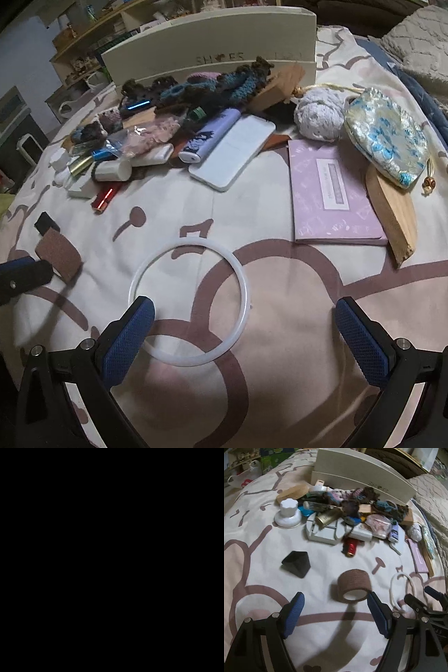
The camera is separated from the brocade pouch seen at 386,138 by 0.109 metres.
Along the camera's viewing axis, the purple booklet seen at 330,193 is 0.134 metres out.
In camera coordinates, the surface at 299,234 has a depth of 0.125 metres.
